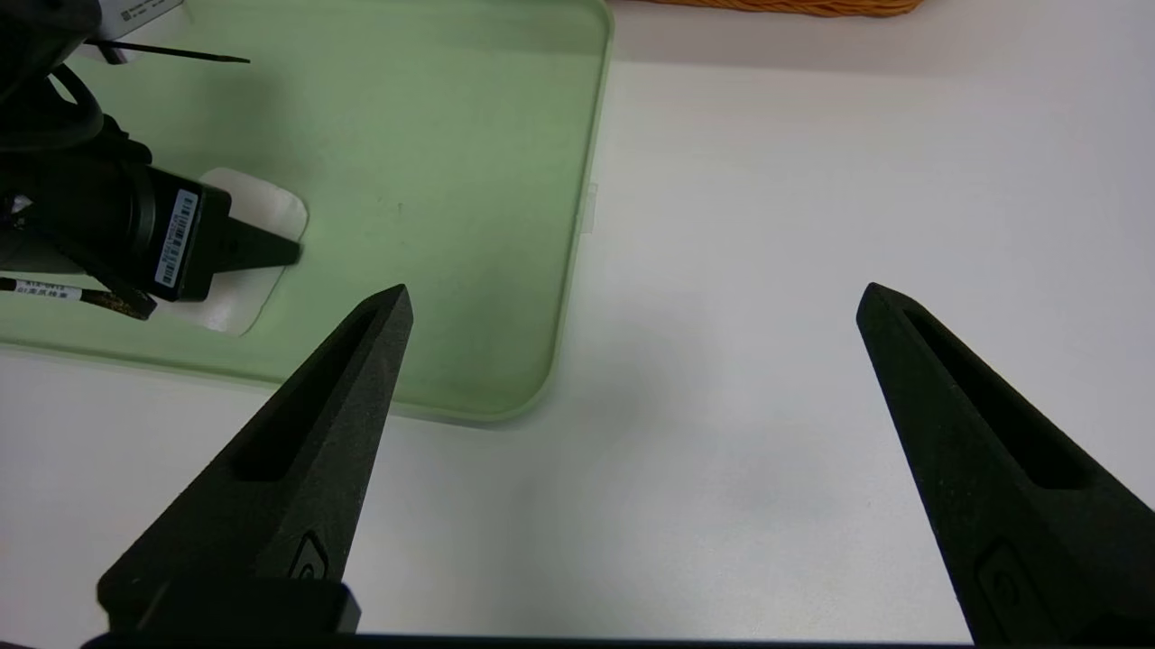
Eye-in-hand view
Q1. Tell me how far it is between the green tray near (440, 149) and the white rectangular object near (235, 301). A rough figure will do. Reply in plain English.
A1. approx 143 mm

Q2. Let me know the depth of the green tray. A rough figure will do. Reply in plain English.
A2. Maybe 347 mm.

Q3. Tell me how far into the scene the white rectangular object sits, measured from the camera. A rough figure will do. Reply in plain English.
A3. I'd say 319 mm.

